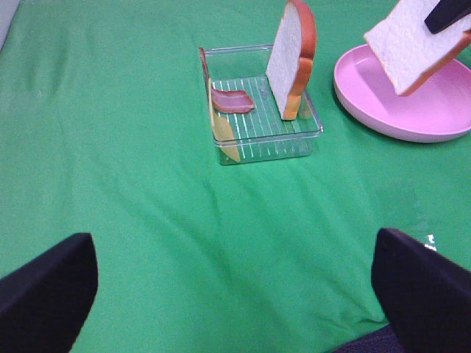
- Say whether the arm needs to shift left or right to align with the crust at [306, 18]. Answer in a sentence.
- The answer is right.
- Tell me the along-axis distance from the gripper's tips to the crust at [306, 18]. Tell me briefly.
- Approximately 36.2 centimeters.
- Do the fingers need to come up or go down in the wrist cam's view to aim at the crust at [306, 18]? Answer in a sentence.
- Nudge it up.
